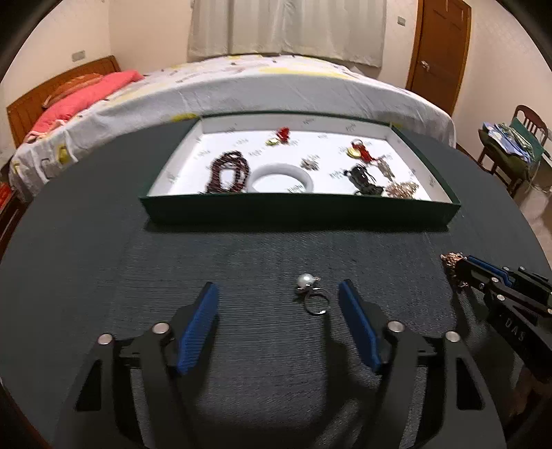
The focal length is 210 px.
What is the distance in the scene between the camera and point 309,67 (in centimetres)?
59.1

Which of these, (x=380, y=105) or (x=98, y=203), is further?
(x=380, y=105)

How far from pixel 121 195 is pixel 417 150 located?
1.356 feet

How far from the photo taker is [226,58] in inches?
45.14

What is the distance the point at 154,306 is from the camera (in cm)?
13.2

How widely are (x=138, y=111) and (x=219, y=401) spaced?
2.140 ft

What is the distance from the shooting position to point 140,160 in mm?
282

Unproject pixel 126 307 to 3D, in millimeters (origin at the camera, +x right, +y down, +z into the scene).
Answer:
(-120, 61, 127)

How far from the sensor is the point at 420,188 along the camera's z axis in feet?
0.770

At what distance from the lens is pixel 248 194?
0.157 metres

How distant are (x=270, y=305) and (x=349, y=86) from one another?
1.757 ft

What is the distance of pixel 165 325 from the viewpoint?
0.069 metres

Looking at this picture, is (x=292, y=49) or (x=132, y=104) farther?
(x=292, y=49)

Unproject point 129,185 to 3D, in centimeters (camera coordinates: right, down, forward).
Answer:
(-20.2, -6.2, 23.1)

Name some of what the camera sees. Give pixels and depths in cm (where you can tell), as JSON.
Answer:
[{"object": "white bangle", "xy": [282, 177]}, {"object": "green tray", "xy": [297, 211], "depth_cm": 17.3}, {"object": "dark bead bracelet", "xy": [228, 172]}, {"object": "pearl ring", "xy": [309, 292]}, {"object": "chain", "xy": [451, 260]}]

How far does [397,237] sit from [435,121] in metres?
0.580

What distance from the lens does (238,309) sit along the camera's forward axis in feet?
0.447

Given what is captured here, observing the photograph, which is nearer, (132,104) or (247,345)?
(247,345)
